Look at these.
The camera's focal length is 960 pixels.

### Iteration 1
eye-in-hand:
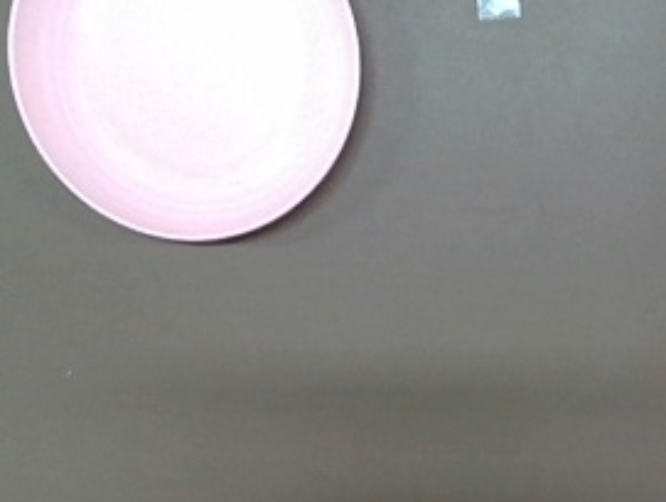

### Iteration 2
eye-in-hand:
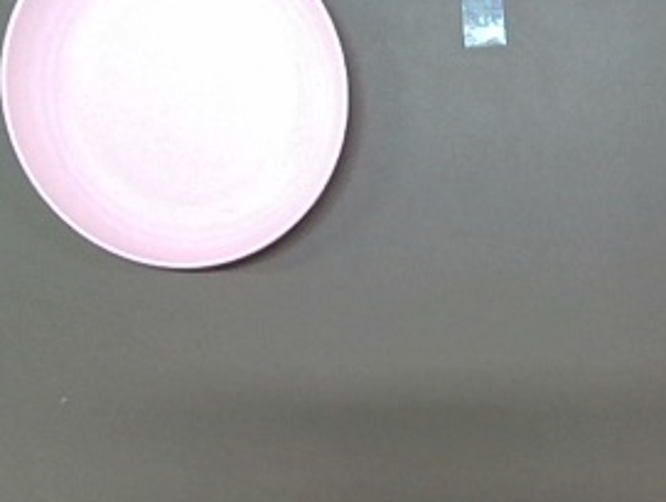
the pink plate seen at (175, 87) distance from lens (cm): 59.3
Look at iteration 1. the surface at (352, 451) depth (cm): 59.6
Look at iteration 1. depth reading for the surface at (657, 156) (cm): 55.4
